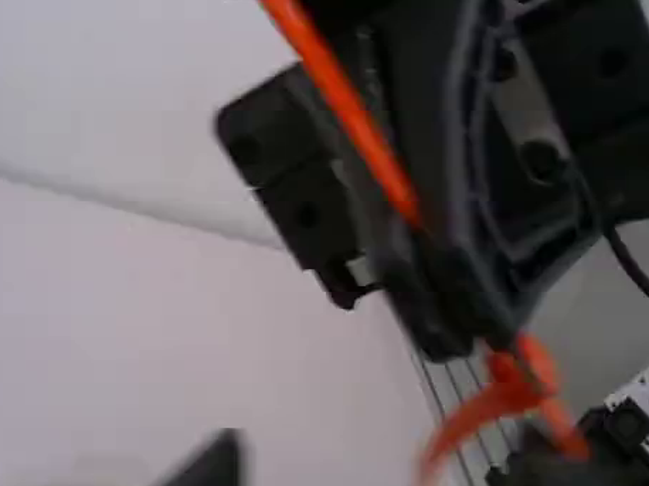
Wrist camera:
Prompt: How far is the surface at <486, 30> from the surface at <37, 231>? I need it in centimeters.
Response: Straight line: 77.3 cm.

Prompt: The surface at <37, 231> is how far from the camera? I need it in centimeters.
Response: It's roughly 76.2 cm from the lens.

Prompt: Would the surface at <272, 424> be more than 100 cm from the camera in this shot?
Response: no

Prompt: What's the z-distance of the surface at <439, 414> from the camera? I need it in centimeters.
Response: Around 65.7 cm.

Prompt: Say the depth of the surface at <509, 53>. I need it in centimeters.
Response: 11.7 cm, roughly.

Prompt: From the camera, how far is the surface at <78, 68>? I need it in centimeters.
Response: It's 78.4 cm away.

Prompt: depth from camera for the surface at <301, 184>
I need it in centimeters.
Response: The camera is 14.7 cm from the surface at <301, 184>.

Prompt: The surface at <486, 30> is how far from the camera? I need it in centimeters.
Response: 10.5 cm from the camera.

